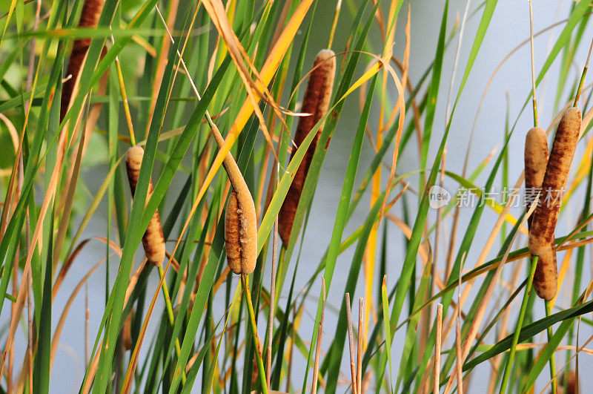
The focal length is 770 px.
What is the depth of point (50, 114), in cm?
68.1
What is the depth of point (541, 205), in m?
0.671
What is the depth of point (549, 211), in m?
0.662
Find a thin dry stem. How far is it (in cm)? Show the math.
Position in the image: (273, 299)
Endpoints: (268, 386), (277, 165)
Size in the image = √((277 − 268)² + (386 − 165)²) = 221 px
Actual size ≈ 20.0 cm
Depth = focal length × actual size / size in the image = 770 × 20.0 / 221 = 69.7 cm
